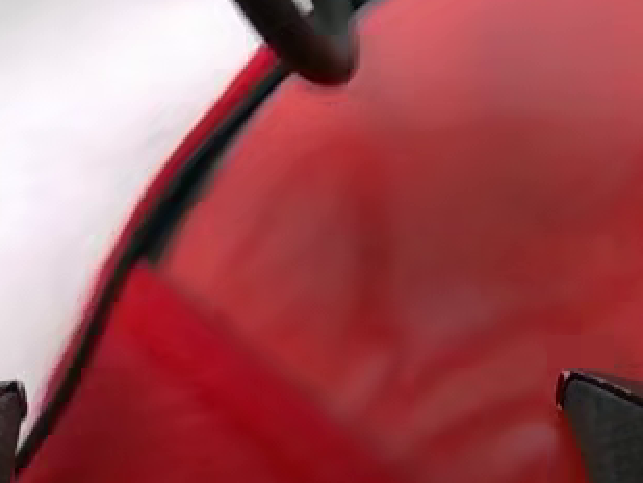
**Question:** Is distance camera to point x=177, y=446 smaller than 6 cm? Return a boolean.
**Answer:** False

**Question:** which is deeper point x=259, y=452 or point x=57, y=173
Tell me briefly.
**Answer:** point x=57, y=173

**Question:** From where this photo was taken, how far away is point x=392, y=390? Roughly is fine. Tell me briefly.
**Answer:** Approximately 11 cm.

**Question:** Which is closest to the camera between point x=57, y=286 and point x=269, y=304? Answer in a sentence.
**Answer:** Point x=269, y=304 is nearer the lens.

